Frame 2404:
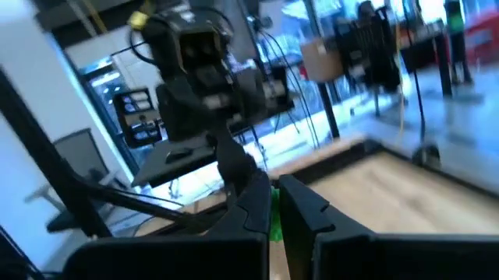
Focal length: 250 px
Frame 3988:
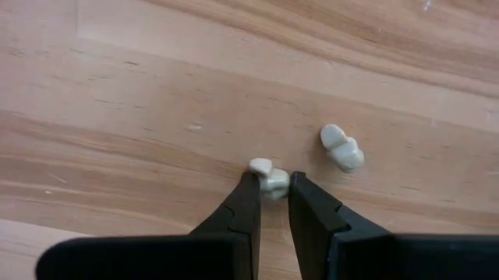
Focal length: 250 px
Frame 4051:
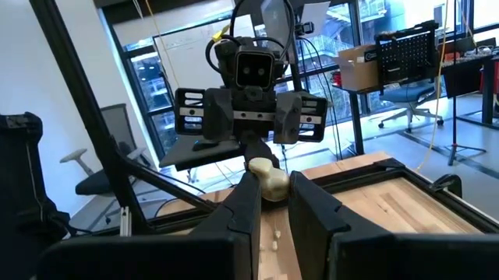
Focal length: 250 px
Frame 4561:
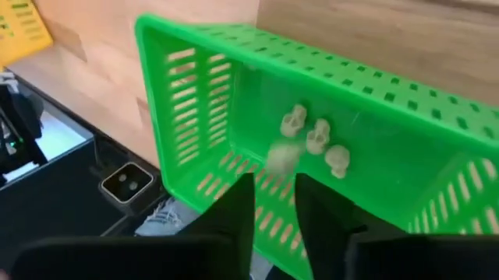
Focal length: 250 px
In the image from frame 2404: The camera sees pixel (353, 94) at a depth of 12 ft.
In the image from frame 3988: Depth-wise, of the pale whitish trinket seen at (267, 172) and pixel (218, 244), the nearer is pixel (218, 244).
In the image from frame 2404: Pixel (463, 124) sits 7 ft from the camera.
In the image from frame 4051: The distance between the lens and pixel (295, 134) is 1 ft.
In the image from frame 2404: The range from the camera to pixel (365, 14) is 7 ft.
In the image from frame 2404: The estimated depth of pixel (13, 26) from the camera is 9 ft.
